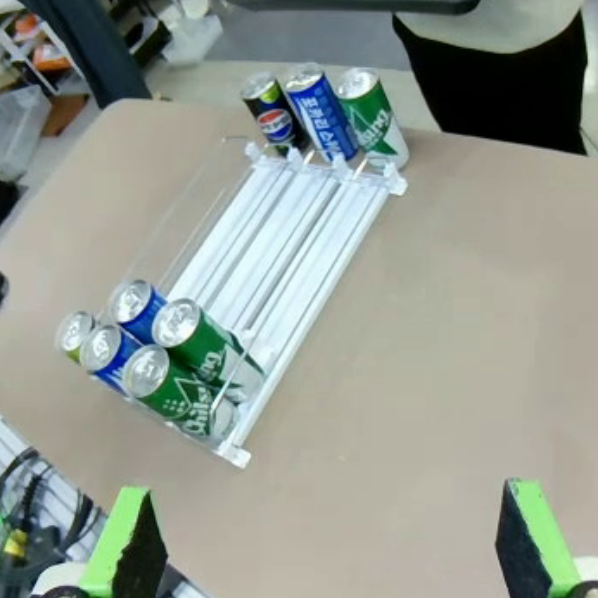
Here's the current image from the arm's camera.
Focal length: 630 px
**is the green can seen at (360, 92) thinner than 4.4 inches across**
Yes

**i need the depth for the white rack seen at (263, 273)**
About 29.4 inches.

